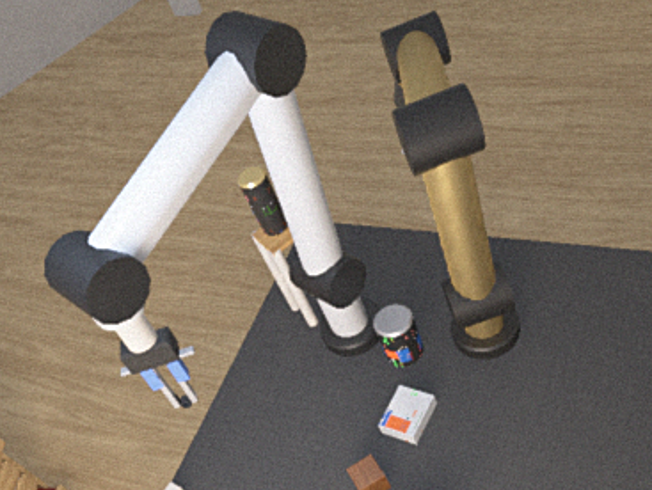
What's the camera depth reading for the can at (263,201)? (in meters) Round it. Leave out the unit. 1.4
Would the box at (407,414) be more than 0.98 meters from the camera in this shot? Yes or no? yes
How far away from the viewer does the cube at (368,478) sit? (in meters) Round it. Leave out the unit. 1.3
Who's farther from the camera here, the spot at pixel (389,354) or the spot at pixel (151,180)? spot at pixel (389,354)
Who's farther from the camera here, the spot at pixel (199,87) or the spot at pixel (480,355)? spot at pixel (480,355)
